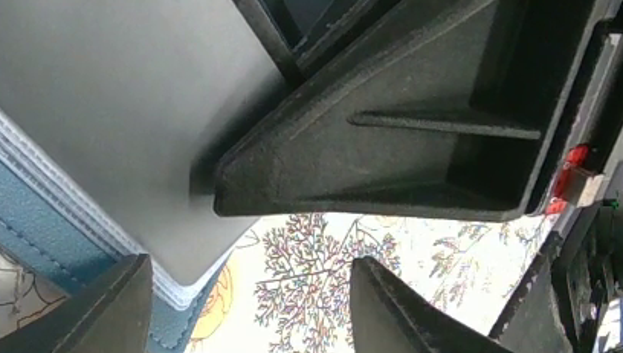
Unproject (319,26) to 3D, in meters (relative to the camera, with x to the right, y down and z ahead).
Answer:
(0.002, -0.037, 0.164)

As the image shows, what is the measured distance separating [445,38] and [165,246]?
8.0 cm

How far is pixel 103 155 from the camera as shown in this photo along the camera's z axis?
13.2 cm

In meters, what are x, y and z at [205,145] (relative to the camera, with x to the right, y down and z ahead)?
(-0.024, -0.007, 0.148)

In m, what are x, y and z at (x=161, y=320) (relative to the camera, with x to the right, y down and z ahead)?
(-0.036, 0.034, 0.152)

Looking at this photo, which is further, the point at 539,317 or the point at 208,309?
the point at 539,317

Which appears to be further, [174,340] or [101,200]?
[174,340]

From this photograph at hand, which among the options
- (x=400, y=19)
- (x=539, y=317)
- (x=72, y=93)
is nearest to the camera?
(x=72, y=93)

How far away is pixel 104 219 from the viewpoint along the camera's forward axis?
0.135 m

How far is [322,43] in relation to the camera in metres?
0.159

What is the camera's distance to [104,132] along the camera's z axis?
0.131 m

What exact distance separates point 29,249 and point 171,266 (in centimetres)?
3.4

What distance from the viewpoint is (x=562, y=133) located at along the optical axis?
0.164 meters

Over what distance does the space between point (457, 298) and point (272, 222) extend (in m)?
0.132

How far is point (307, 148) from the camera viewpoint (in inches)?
5.74

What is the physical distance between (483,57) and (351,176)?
4.3cm

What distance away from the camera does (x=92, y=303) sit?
0.348 feet

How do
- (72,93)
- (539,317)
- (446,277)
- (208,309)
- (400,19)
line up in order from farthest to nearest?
(539,317), (446,277), (208,309), (400,19), (72,93)

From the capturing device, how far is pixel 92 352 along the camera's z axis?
9.2 centimetres

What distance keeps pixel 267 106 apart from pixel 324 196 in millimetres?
25

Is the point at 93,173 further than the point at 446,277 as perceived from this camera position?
No

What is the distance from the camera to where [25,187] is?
0.402 ft

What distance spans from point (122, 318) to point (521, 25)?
0.116 meters
